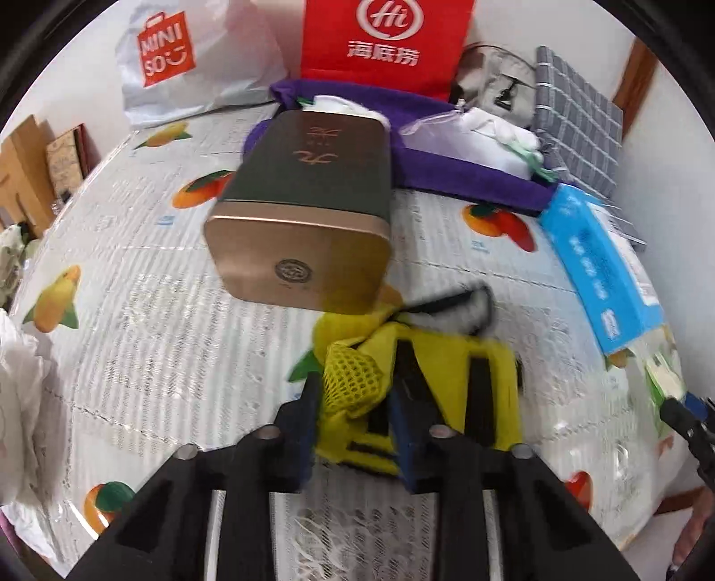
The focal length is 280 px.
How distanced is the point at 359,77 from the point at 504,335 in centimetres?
38.2

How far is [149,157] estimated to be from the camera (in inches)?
8.20

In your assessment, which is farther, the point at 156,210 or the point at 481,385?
the point at 156,210

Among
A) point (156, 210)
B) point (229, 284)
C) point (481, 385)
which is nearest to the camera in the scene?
point (481, 385)

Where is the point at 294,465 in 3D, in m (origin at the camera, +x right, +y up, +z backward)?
(-0.017, -0.044, -0.068)

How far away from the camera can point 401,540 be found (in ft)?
0.308

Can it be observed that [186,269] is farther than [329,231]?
Yes

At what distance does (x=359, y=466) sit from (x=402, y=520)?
0.125ft

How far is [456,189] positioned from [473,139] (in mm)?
118

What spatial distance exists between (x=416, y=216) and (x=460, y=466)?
0.180 metres

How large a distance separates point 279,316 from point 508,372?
0.391 feet

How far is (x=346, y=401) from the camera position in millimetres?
103

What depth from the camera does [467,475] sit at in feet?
0.188

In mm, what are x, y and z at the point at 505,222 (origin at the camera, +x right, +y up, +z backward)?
(142, 82, -219)

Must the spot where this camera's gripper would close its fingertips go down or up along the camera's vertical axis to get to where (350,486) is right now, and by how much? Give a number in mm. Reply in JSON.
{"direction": "down", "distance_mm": 45}

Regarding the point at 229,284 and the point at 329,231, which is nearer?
the point at 329,231

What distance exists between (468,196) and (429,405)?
19.9cm

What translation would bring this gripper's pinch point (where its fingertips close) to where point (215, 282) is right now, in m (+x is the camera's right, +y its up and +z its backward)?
(-0.081, 0.051, -0.017)

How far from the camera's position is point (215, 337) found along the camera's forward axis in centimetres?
13.1

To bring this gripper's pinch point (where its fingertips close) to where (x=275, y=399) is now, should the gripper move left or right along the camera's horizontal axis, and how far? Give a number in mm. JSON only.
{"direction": "left", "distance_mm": 36}

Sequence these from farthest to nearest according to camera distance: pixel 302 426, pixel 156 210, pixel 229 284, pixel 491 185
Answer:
pixel 491 185
pixel 156 210
pixel 229 284
pixel 302 426

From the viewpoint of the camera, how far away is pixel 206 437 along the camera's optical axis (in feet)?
0.346

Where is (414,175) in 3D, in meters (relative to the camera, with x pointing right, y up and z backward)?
(0.049, 0.109, -0.199)

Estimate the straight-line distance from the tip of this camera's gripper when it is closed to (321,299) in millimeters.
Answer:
44

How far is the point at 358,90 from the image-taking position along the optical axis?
0.282 m

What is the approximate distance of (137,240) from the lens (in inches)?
6.10

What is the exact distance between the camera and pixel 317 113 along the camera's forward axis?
148 mm
